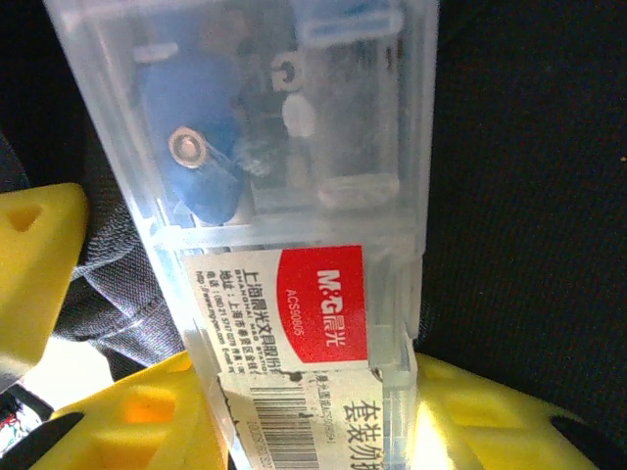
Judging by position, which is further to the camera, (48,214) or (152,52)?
(48,214)

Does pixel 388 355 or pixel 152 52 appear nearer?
pixel 152 52

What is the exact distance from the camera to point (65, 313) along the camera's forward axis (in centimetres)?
10.2

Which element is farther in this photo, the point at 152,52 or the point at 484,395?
the point at 484,395

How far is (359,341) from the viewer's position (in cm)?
6.5

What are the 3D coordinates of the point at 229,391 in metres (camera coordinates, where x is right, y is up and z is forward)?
(-0.015, -0.029, 0.071)

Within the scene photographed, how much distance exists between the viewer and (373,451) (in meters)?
0.078

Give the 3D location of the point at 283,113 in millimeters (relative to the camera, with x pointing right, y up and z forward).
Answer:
(-4, 15, 49)

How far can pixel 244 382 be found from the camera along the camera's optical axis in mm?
70

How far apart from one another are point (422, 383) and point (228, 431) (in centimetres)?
3.9

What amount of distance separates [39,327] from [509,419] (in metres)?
0.090

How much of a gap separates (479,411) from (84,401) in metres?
0.071

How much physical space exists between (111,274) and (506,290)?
0.088 meters

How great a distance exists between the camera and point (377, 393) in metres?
0.071

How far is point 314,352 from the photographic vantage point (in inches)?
2.62

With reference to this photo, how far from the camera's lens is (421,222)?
55 mm

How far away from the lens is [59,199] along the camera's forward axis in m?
0.078

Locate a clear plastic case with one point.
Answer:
(284, 147)
